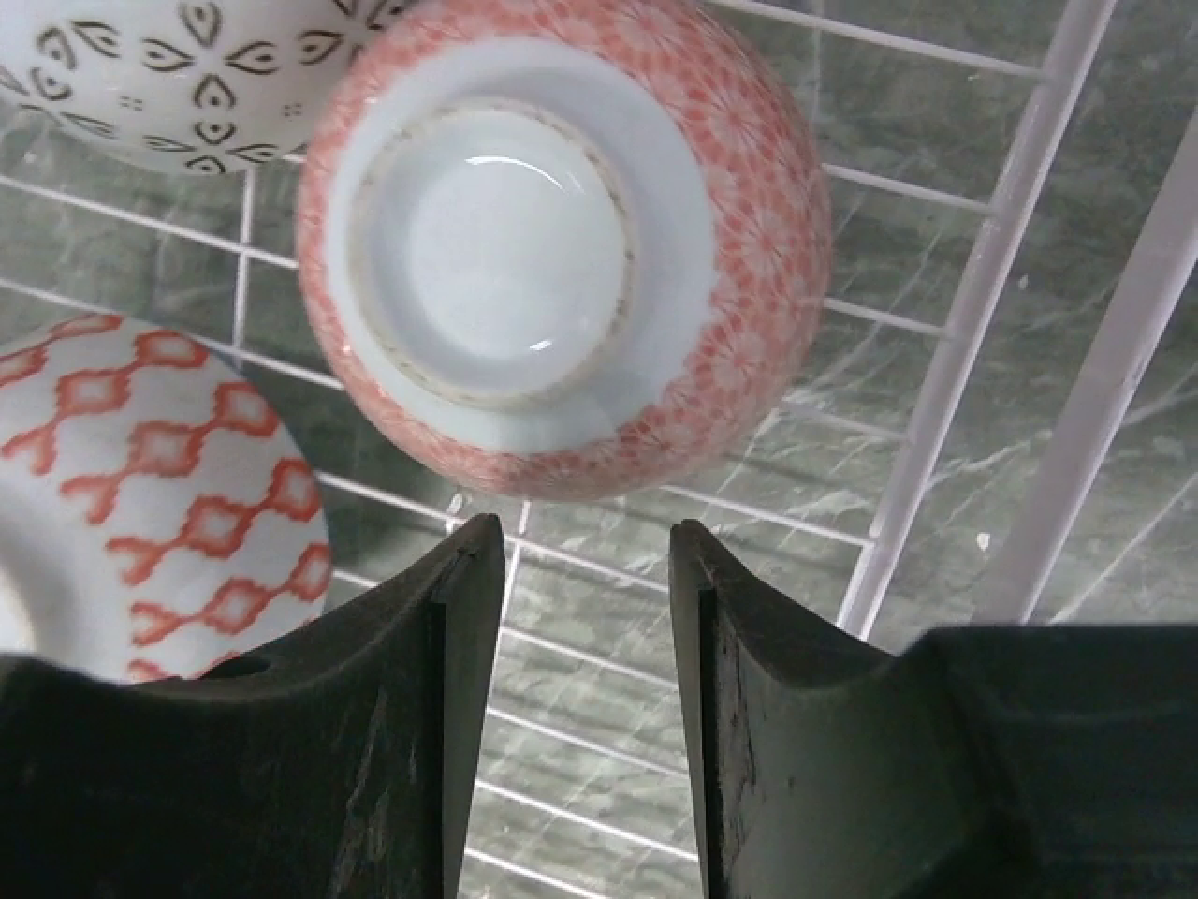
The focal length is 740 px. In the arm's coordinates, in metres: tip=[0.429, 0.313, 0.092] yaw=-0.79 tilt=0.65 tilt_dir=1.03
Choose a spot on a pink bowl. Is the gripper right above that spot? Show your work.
Pink bowl: pixel (562, 244)
Going straight down, the gripper lands at: (650, 435)
Offset right in the image ≈ -0.002 m
Offset up in the image ≈ 0.055 m
Image right, in the arm's axes = (cos(yaw), sin(yaw)) = (cos(-0.79), sin(-0.79)) = (0.704, -0.710)
Image up, in the arm's axes = (-sin(yaw), cos(yaw)) = (0.710, 0.704)
Move = offset right × image right + offset up × image up = -0.002 × (0.704, -0.710) + 0.055 × (0.710, 0.704) = (0.038, 0.040) m
New position = tip + move = (0.429, 0.313) + (0.038, 0.040) = (0.467, 0.353) m
Distance to move = √(0.038² + 0.040²) = 0.055 m
Lined up (within 0.02 m)? 0.055 ≥ 0.02, so no
